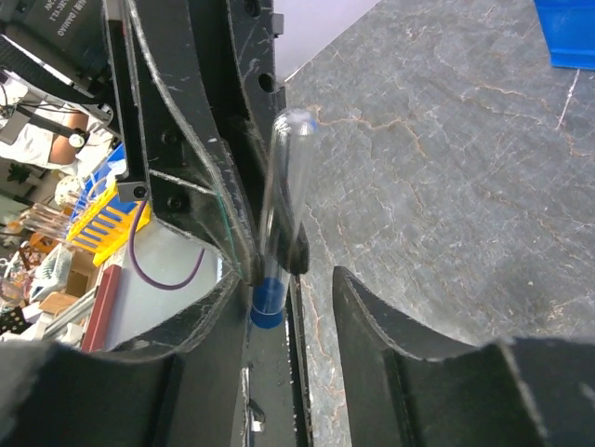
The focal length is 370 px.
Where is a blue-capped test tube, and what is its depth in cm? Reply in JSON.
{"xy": [294, 126], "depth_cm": 9.5}
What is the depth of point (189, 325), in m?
0.09
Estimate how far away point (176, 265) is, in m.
0.65
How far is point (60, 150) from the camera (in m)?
1.36
